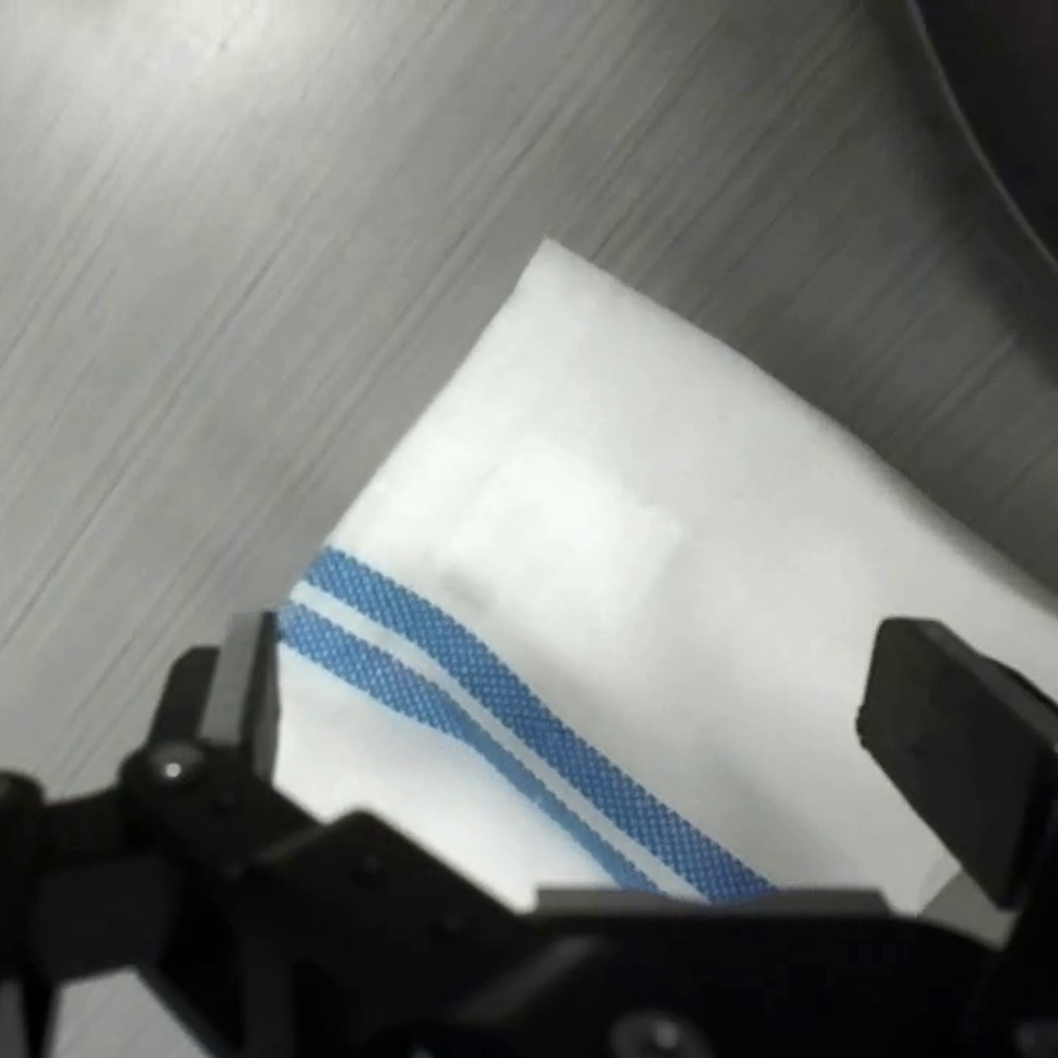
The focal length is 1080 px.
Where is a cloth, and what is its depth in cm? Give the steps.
Location: (675, 484)
Opposite edges: (376, 473), (942, 888)
Apparent size = sqrt((942 - 376)^2 + (888 - 473)^2) = 702 px
True size: about 14.5 cm
Distance = focal length * true size / apparent size = 1080 * 14.5 / 702 = 22.3 cm
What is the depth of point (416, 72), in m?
0.214
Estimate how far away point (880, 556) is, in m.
0.208
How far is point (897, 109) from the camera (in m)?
0.203
